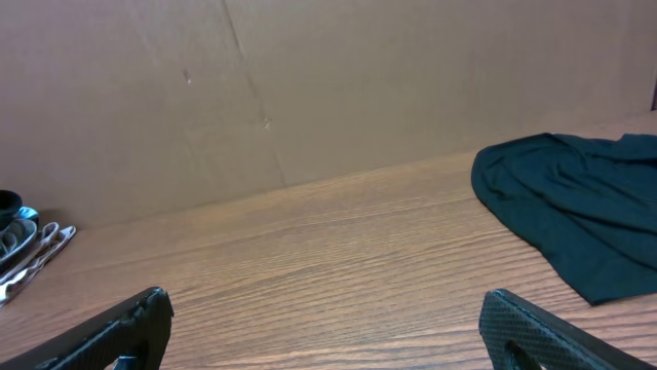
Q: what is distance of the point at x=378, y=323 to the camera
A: The estimated depth of the point at x=378, y=323 from the camera is 0.315 metres.
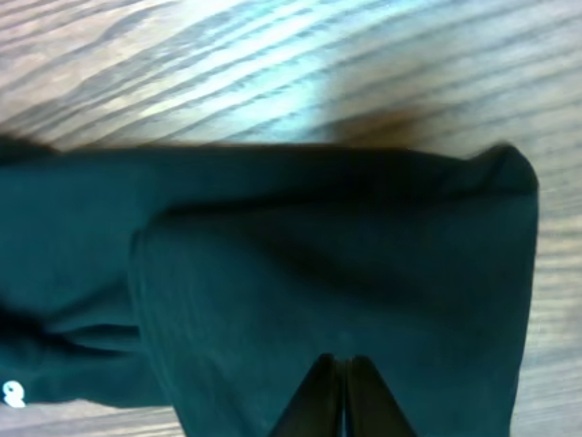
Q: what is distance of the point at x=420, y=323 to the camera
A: The estimated depth of the point at x=420, y=323 from the camera is 0.196 metres.
